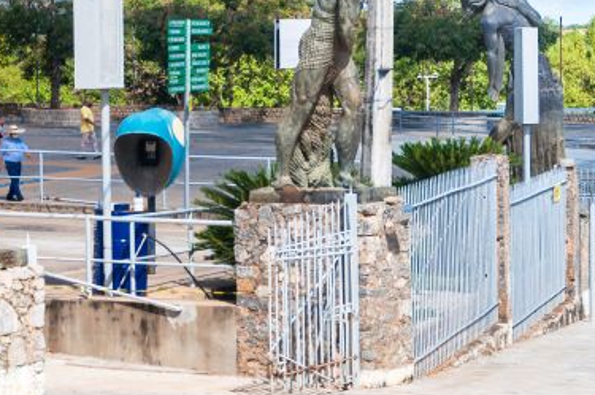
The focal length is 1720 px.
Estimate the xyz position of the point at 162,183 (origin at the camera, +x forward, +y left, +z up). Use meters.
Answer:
(18.43, 1.44, 0.15)

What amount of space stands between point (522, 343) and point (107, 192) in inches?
228

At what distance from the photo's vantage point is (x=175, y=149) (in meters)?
18.2

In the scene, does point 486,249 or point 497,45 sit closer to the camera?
point 486,249

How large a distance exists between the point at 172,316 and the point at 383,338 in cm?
204

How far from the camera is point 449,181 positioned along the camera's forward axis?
674 inches

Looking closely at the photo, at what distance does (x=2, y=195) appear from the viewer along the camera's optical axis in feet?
103

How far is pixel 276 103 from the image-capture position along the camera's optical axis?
70820 millimetres

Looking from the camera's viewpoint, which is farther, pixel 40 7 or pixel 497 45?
pixel 40 7

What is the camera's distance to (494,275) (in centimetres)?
1892

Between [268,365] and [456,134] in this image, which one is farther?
[456,134]

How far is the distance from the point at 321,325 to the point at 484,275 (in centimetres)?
423

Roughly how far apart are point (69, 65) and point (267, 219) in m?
54.4

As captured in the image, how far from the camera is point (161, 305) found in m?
15.8

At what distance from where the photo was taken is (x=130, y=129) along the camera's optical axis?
18.1 metres

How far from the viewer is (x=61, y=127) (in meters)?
55.6

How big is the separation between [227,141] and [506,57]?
24614 mm

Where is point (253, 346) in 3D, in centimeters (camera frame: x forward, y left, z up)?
(1513, 39, -131)

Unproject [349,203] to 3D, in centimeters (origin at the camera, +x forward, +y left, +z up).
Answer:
(1477, -45, -5)

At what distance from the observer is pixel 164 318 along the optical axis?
52.2ft

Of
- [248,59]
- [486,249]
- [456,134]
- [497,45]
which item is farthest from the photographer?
[248,59]

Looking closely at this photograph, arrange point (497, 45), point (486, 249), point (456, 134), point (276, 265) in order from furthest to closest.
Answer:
point (456, 134) > point (497, 45) > point (486, 249) > point (276, 265)

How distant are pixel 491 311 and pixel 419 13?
5838 centimetres
